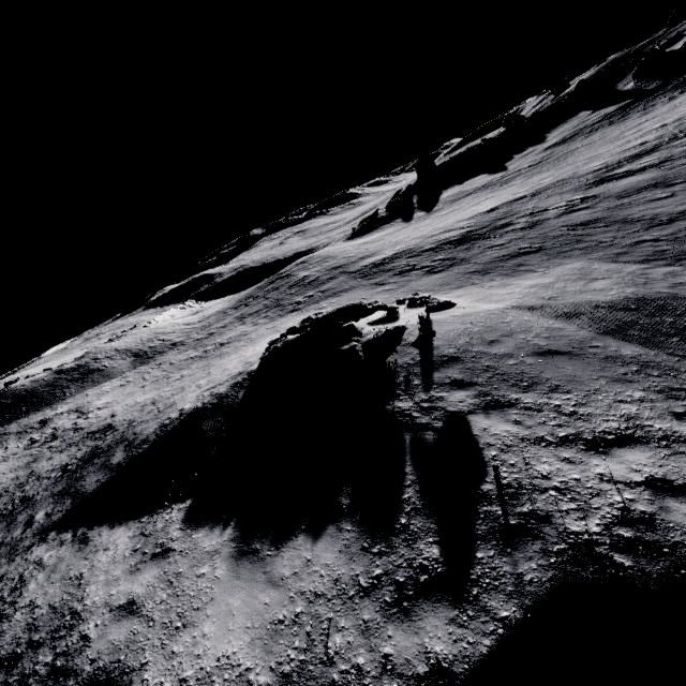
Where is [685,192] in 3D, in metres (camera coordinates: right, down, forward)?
(13.43, -5.91, 13.45)

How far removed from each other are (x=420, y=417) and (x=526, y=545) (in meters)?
3.32

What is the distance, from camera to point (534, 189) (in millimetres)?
23672

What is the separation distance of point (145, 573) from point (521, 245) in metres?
17.3

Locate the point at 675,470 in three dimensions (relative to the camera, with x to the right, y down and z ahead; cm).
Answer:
(508, 194, 524)

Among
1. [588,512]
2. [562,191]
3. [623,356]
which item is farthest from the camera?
[562,191]

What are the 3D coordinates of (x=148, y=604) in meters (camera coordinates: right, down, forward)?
(-3.57, 4.79, 6.30)

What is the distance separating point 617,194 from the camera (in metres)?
16.0

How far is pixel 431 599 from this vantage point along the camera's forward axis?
15.0 feet

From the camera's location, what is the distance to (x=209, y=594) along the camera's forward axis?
6.01 m

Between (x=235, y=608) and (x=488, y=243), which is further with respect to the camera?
(x=488, y=243)

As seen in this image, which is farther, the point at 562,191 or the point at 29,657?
the point at 562,191

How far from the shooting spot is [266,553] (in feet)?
20.6

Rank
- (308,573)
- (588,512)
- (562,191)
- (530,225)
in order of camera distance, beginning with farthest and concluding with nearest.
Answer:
(562,191), (530,225), (308,573), (588,512)

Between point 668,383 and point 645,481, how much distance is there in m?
3.15

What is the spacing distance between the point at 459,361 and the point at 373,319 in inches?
185

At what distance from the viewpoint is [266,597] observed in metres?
5.55

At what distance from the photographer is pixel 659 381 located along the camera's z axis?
23.5 feet

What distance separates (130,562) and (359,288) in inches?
604

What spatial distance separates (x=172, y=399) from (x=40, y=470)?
7.24m

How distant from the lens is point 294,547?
6152 millimetres

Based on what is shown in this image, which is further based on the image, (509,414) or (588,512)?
(509,414)

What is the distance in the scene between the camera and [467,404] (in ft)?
25.6
